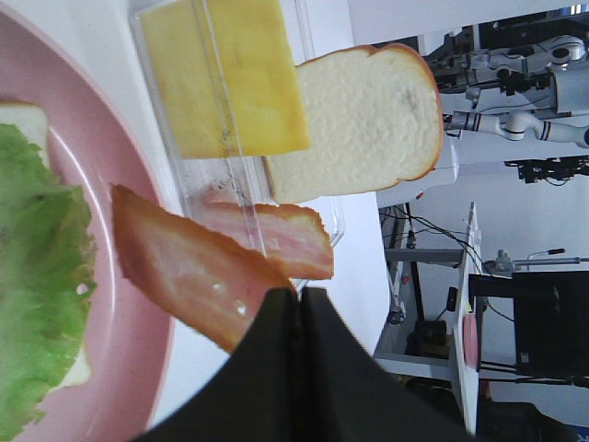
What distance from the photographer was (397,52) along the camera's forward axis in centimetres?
29.7

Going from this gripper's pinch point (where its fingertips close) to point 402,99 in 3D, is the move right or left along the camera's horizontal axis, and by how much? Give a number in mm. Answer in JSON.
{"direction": "right", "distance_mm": 74}

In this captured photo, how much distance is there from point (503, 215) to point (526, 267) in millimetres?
378

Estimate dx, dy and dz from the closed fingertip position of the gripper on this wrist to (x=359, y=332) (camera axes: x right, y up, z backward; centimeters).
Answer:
(8.2, -13.1, -44.0)

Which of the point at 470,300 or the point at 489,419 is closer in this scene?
the point at 470,300

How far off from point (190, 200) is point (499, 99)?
2289 millimetres

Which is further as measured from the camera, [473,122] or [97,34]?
[473,122]

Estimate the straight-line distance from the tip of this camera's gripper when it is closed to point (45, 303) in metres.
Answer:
0.10

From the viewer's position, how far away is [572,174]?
2163mm

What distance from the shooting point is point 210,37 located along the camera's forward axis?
0.724 feet

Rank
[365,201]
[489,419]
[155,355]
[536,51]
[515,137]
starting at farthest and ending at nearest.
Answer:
[489,419], [536,51], [515,137], [365,201], [155,355]

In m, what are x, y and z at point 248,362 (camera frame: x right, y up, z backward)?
(-0.008, -0.029, -0.082)

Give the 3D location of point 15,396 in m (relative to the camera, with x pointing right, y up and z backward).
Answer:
(-0.091, -0.064, -0.150)

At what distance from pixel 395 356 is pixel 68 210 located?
1.99 m

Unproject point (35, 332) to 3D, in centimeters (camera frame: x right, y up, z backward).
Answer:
(-8.8, -4.5, -15.7)

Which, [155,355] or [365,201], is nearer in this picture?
[155,355]

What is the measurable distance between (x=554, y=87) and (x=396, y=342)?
243.5 cm

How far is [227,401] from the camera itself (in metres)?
0.07

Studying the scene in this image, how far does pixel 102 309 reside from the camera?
20.5 cm

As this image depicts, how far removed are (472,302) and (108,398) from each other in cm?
207.0

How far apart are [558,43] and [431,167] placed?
192.4cm

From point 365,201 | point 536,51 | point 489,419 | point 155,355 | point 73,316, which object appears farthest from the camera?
point 489,419

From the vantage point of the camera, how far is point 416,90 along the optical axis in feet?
0.99

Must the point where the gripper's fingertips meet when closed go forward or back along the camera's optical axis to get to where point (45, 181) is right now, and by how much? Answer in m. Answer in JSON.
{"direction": "forward", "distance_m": 0.038}

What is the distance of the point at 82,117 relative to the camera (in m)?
0.18

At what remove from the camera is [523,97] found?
85.71 inches

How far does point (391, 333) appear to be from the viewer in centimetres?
334.1
